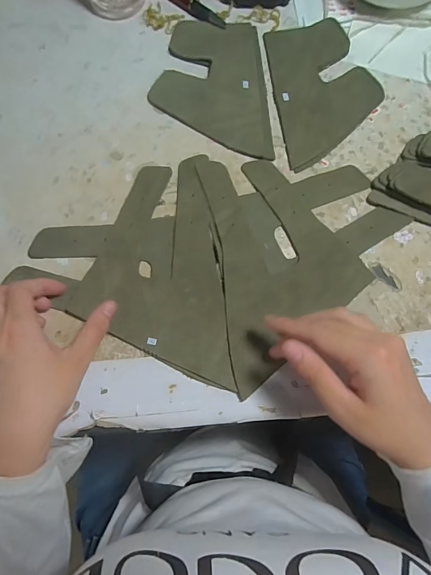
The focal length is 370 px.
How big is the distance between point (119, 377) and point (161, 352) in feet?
0.130

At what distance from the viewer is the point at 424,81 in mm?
377

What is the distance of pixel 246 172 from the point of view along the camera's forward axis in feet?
1.147

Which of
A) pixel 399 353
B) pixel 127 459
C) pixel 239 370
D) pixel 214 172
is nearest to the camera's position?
pixel 399 353

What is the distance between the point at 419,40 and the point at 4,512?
22.02 inches

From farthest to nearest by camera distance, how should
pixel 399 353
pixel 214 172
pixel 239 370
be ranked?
pixel 214 172 > pixel 239 370 > pixel 399 353

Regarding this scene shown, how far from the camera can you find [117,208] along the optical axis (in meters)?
0.338

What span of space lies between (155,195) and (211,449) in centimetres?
26.5

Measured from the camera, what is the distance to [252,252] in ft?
1.078

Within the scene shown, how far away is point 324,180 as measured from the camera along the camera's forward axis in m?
0.351

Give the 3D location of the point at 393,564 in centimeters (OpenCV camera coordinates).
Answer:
(9.0, 14.0, 18.5)

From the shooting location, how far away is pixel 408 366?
0.239 meters

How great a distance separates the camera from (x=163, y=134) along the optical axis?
356mm

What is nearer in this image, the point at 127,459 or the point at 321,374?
the point at 321,374

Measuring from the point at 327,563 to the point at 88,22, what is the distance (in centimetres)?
50.3

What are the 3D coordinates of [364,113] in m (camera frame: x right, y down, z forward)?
(0.149, -0.174, 0.366)

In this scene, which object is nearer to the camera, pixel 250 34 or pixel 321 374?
pixel 321 374

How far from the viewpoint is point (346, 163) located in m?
0.358

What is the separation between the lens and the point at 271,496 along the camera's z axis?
0.973 ft

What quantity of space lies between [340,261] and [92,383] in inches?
9.42

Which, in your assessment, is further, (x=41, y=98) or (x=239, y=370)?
(x=41, y=98)

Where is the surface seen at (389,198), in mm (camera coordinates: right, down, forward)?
(165, -84, 347)

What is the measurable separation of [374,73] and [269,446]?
0.408 metres
